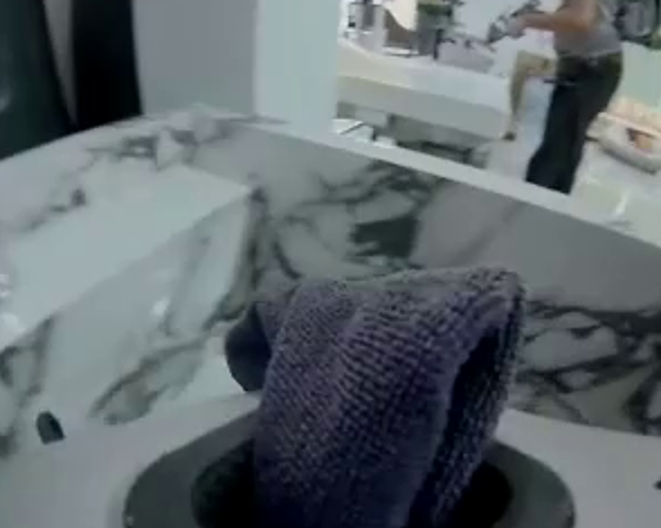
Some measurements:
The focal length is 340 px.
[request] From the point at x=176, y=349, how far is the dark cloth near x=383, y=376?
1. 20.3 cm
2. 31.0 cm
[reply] 1. 20.3 cm
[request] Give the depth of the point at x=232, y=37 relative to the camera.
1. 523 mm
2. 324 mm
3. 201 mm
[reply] 2. 324 mm
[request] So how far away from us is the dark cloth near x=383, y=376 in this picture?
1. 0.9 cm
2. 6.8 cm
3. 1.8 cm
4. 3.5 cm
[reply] 2. 6.8 cm
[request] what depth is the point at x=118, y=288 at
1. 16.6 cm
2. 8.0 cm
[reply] 1. 16.6 cm
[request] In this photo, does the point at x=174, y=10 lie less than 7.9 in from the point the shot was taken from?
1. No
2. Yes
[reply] 1. No
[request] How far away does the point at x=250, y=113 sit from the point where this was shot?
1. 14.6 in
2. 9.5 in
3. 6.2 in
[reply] 1. 14.6 in
